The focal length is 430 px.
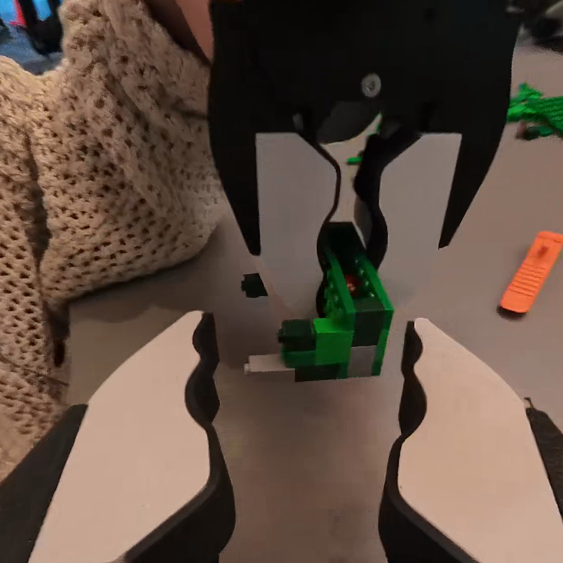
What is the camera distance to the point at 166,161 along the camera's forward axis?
0.848ft

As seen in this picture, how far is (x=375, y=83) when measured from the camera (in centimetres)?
13.2

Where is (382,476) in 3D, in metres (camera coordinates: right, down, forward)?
(0.045, 0.087, 0.173)

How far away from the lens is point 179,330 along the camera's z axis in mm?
116

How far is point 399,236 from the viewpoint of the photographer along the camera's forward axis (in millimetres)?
157

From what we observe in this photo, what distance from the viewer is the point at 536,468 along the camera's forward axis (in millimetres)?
69

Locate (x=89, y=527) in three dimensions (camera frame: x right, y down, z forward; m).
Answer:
(-0.030, 0.038, 0.062)

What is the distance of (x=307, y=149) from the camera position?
0.463 ft

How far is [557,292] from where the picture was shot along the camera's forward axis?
0.792 ft

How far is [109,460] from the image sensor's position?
0.075m

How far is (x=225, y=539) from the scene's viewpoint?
72 mm
